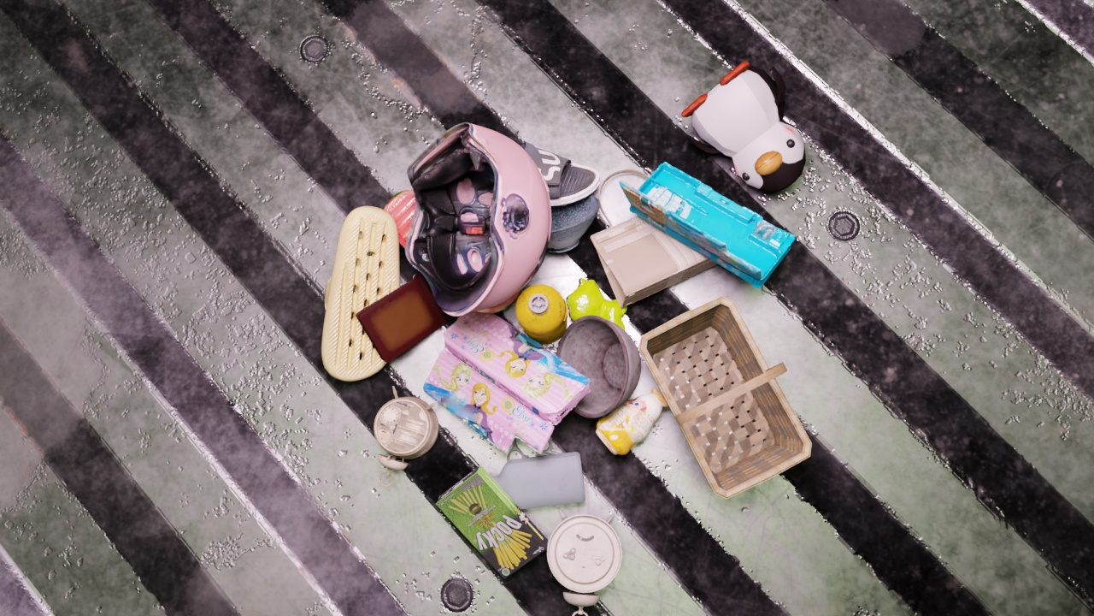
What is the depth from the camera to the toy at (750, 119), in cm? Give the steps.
Edges: (715, 86), (794, 182)
True size across the line of sight: about 18.7 cm
Size in the image = sqrt((794 - 715)^2 + (182 - 86)^2) = 124 px
Focal length: about 780 px
Depth = focal length * true size / size in the image = 780 * 18.7 / 124 = 117.6 cm
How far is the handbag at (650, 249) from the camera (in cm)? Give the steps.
Edges: (615, 171), (669, 287)
True size across the line of sight: about 19.2 cm
Size in the image = sqrt((669 - 615)^2 + (287 - 171)^2) = 128 px
Depth = focal length * true size / size in the image = 780 * 19.2 / 128 = 117.0 cm
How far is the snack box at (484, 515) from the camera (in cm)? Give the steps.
Edges: (457, 483), (527, 563)
True size across the line of sight: about 15.0 cm
Size in the image = sqrt((527 - 457)^2 + (563 - 483)^2) = 106 px
Depth = focal length * true size / size in the image = 780 * 15.0 / 106 = 110.4 cm
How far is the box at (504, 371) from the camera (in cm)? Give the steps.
Edges: (445, 330), (575, 406)
True size across the line of sight: about 21.6 cm
Size in the image = sqrt((575 - 445)^2 + (406 - 330)^2) = 151 px
Depth = focal length * true size / size in the image = 780 * 21.6 / 151 = 111.6 cm
